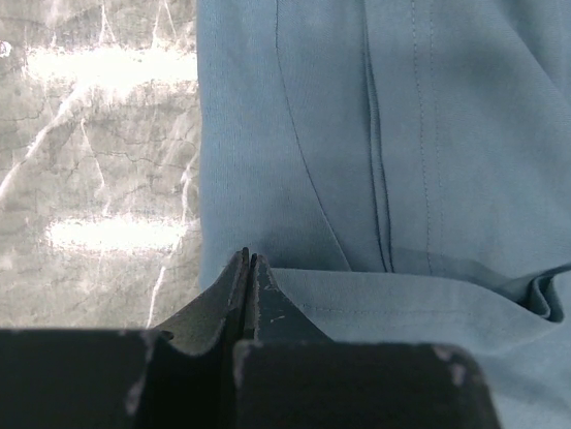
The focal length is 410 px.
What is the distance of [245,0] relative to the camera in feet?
0.497

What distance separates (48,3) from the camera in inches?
5.87

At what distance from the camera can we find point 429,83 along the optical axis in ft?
0.551

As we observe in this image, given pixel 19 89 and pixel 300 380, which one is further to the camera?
pixel 19 89

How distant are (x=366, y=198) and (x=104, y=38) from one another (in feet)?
0.411

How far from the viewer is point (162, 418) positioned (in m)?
0.041

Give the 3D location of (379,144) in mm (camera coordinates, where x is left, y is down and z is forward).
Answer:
(-40, -30, 172)

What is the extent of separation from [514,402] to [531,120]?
13.9 centimetres

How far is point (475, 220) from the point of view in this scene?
18.4 cm

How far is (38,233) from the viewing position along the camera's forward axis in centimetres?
17.5

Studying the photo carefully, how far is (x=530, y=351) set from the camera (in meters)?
0.204

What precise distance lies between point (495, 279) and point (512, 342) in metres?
0.032

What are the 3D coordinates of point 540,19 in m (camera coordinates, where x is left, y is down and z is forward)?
(-0.103, -0.079, 0.166)

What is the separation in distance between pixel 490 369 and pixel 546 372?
0.030 m

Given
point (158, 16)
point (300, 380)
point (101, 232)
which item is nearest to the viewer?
point (300, 380)

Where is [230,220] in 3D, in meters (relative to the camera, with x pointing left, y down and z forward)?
(0.023, 0.003, 0.170)

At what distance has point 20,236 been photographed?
0.174m

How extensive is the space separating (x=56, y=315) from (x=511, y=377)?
0.743 feet

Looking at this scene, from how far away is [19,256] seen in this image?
0.580ft

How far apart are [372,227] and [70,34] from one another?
0.147 metres

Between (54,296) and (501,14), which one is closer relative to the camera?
(501,14)

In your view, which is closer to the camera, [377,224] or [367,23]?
[367,23]

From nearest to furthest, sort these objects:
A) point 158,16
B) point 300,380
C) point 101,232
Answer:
point 300,380 → point 158,16 → point 101,232
